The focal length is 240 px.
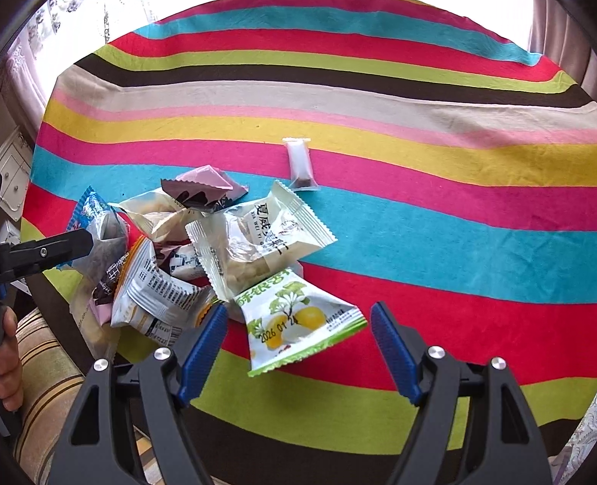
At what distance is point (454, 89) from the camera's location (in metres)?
0.213

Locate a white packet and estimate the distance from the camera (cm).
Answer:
[259, 242], 13.8 cm

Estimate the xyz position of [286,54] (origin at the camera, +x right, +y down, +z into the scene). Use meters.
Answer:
(-0.019, -0.297, 0.284)

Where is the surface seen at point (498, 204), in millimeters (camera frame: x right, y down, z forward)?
(183, -36, 156)

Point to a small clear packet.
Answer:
(301, 166)

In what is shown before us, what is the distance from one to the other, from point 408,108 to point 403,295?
0.735 feet

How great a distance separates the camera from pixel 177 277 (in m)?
0.139

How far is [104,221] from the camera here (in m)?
0.136

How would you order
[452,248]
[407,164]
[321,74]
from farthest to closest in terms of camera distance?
[321,74], [407,164], [452,248]

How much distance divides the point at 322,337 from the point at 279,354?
0.069 ft

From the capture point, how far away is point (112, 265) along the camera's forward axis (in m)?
0.128

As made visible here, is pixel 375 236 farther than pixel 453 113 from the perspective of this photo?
No

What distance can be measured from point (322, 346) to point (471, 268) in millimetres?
129

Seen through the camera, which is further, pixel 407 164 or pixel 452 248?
pixel 407 164

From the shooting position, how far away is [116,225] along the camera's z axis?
140mm

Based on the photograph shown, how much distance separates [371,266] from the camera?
14.8cm

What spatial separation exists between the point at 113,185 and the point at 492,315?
395 millimetres

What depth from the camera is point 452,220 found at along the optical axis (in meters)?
0.160

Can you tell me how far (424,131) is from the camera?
20.8cm
